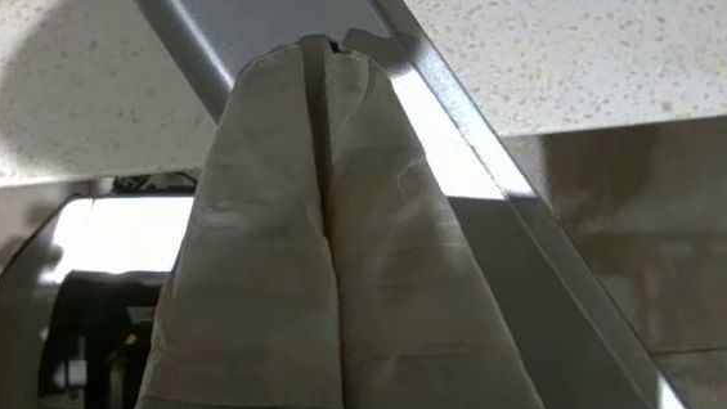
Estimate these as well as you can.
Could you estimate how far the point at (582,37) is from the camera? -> approx. 40.0 centimetres
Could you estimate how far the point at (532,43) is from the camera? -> approx. 39.8 centimetres
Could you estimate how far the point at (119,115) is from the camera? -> approx. 37.8 centimetres
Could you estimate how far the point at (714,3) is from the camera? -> approx. 40.5 centimetres
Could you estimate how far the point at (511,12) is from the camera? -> approx. 39.5 centimetres
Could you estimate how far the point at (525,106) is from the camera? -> approx. 40.0 centimetres
